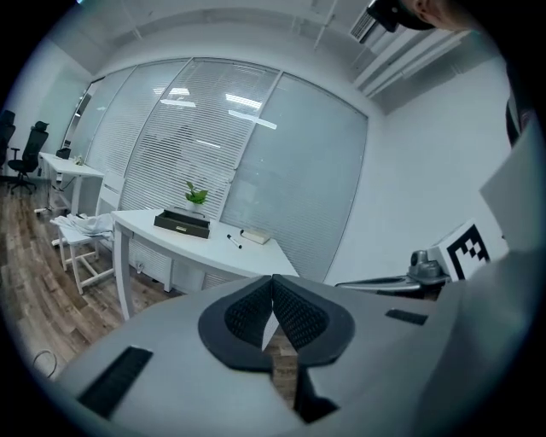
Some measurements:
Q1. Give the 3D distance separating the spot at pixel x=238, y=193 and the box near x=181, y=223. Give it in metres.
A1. 0.565 m.

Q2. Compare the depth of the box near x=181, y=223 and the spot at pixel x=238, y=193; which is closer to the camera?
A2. The box near x=181, y=223.

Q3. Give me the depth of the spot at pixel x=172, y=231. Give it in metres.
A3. 0.443 m.

